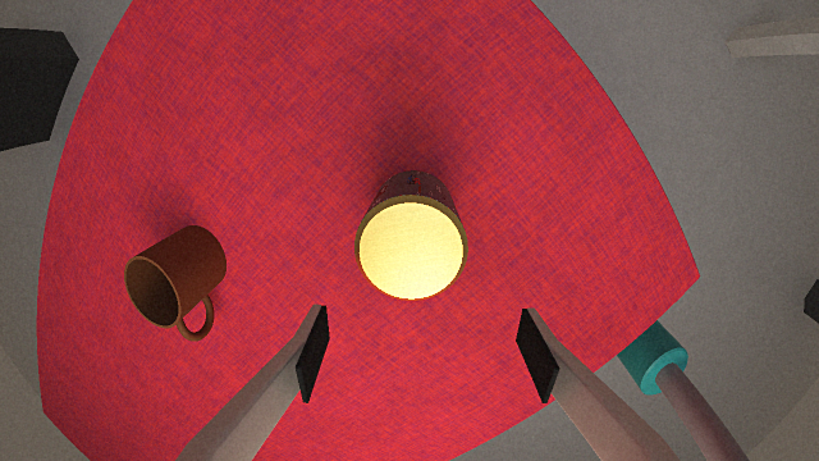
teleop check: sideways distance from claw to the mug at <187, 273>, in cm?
21.8 cm to the left.
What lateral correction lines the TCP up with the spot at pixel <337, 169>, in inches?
2.9 in to the left.
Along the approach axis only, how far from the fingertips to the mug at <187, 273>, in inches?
4.5 in.
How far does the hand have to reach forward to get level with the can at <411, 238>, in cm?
6.7 cm.
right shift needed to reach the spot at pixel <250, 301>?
No.
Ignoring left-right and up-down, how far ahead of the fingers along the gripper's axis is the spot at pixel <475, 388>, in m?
0.175 m.
